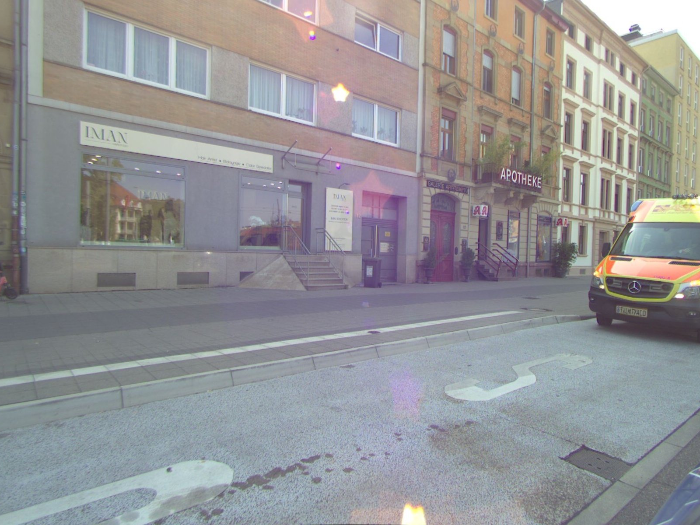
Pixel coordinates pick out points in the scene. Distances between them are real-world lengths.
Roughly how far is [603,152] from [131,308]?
3220 cm

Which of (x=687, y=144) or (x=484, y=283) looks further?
(x=687, y=144)

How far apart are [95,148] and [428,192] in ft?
41.2

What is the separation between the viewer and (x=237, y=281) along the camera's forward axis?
13.6m

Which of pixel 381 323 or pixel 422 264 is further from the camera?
pixel 422 264

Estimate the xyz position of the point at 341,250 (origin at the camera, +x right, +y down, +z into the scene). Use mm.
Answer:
(-300, -420, 16185)

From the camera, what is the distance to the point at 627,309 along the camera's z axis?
25.5ft

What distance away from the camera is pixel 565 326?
8.21 meters

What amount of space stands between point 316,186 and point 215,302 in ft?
22.6

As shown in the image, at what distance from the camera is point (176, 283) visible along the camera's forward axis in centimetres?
1242

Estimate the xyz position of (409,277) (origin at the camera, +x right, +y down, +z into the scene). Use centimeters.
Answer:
(254, 60, 1852)

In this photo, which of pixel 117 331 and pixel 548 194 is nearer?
pixel 117 331

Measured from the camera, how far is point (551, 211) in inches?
1031

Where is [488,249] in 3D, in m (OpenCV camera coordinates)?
(7.17, -0.65, 22.47)

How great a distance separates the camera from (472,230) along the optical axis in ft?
69.6

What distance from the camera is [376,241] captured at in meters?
18.0

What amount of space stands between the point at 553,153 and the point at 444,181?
25.0 ft

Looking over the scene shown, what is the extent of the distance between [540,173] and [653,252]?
16.3 metres

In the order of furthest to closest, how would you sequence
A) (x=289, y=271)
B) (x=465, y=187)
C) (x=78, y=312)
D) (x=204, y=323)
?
(x=465, y=187), (x=289, y=271), (x=78, y=312), (x=204, y=323)

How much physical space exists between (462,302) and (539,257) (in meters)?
16.5

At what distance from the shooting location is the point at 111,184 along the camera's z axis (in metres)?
16.4

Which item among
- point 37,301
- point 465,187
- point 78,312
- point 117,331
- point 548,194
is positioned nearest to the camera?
point 117,331

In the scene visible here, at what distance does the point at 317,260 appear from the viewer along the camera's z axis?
1461 centimetres
